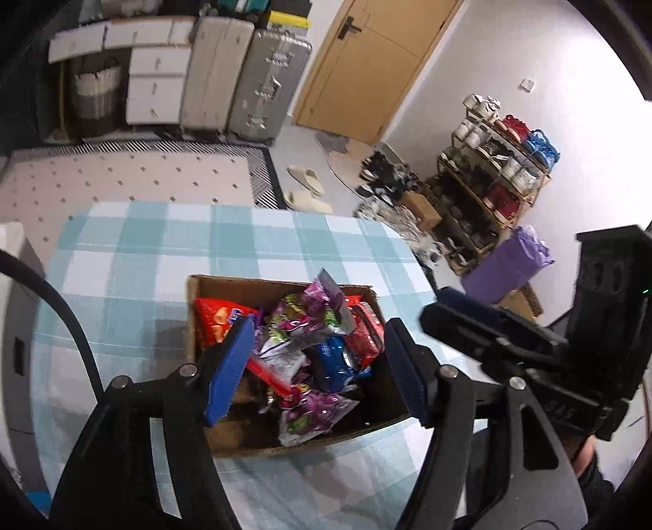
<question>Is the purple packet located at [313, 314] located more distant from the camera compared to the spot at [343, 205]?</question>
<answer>no</answer>
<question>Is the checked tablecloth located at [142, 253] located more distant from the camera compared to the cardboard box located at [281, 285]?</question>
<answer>yes</answer>
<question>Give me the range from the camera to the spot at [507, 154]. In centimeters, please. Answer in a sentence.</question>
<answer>The range from the camera to the spot at [507, 154] is 109.2 cm.</answer>
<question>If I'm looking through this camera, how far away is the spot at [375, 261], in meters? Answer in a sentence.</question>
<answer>The depth of the spot at [375, 261] is 0.494 m.</answer>
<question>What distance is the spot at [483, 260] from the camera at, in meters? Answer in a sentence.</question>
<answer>The spot at [483, 260] sits 1.276 m from the camera.</answer>
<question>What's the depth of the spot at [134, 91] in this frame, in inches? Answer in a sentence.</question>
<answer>Looking through the camera, the spot at [134, 91] is about 34.8 in away.</answer>
